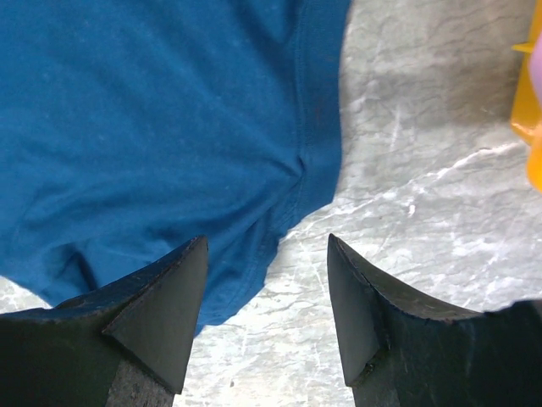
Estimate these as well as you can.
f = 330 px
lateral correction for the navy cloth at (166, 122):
left: 6.6 cm
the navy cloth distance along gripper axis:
9.1 cm
